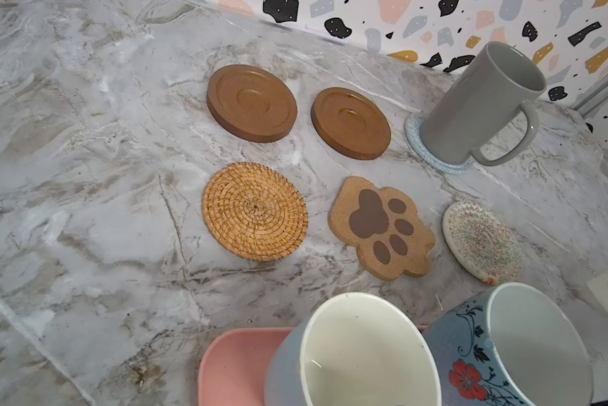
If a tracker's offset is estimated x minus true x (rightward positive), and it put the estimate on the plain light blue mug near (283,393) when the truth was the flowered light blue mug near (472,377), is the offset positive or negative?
negative
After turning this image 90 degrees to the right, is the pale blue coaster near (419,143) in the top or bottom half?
bottom
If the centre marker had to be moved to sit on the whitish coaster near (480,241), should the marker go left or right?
right
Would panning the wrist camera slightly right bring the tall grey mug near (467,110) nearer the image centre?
yes
